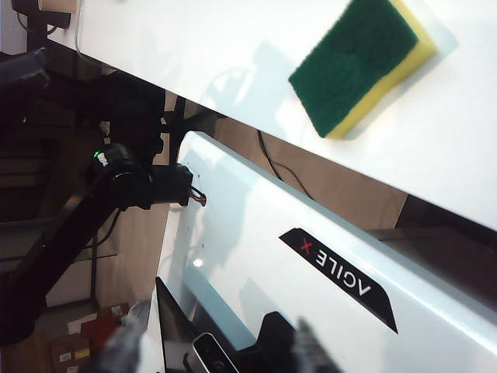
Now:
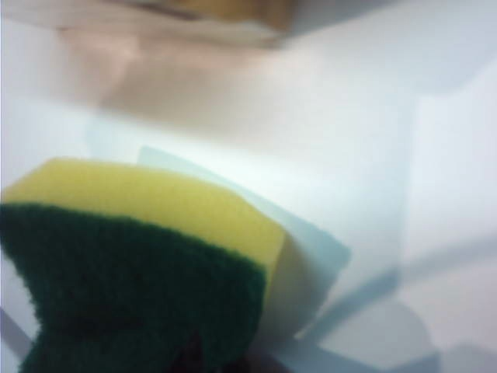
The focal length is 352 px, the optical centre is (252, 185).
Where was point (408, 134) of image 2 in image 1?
out of view
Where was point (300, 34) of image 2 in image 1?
out of view
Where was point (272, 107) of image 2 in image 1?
out of view
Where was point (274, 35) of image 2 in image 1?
out of view
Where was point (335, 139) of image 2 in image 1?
out of view
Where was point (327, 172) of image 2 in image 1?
out of view
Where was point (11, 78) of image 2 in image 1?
out of view
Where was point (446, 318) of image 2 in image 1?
out of view
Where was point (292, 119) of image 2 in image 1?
out of view
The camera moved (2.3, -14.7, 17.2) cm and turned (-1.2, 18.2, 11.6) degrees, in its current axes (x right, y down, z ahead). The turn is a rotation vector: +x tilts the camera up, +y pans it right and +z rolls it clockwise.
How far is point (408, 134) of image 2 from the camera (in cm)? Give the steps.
Same point in image 1: out of view, so can't triangulate
Depth by eye ≈ 6.5 cm
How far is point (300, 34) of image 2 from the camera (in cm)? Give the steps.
Same point in image 1: out of view, so can't triangulate
Depth by eye ≈ 7.3 cm
